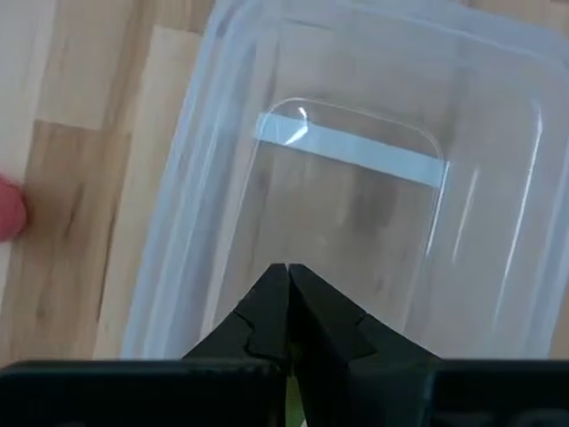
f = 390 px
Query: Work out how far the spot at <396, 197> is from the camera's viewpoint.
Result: 17.1 cm
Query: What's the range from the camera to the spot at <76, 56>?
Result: 16.3 cm
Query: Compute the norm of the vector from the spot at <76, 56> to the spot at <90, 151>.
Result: 4.2 cm
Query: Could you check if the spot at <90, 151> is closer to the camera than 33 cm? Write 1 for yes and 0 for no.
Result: 1
